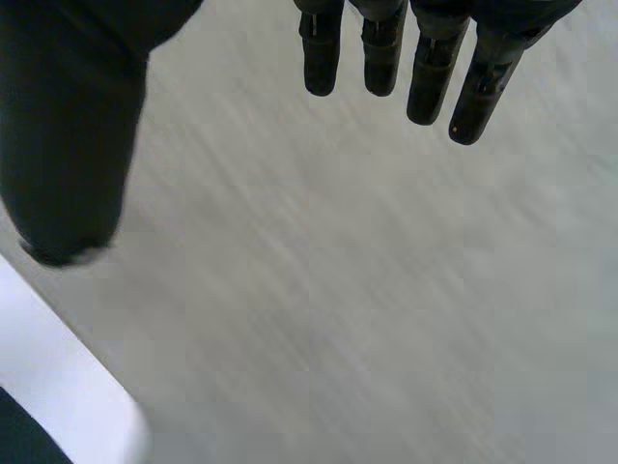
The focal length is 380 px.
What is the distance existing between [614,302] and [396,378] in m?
0.425

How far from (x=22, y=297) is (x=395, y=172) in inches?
20.71

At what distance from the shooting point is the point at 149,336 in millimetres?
552

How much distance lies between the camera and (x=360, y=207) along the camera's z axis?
55.9 centimetres

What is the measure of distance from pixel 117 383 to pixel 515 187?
0.674 metres

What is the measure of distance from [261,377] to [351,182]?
0.332 m

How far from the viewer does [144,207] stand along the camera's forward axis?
511 mm

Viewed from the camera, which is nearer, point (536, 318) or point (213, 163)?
point (213, 163)

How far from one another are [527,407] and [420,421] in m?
0.217

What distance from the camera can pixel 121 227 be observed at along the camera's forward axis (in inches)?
20.21

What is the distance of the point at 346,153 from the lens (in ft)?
1.764

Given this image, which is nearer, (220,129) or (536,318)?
(220,129)

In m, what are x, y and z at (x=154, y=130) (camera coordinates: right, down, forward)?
(-0.197, -0.128, 0.491)

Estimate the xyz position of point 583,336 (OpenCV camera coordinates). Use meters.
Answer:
(0.511, 0.198, 0.692)

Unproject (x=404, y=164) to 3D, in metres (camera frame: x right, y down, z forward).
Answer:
(0.144, -0.093, 0.555)

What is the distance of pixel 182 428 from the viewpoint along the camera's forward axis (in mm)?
593

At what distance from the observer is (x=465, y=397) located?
672 mm

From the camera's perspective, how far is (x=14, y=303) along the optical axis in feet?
1.527

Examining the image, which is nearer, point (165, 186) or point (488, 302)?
point (165, 186)

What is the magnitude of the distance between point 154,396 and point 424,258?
46.6 cm

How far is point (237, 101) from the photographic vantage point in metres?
0.500
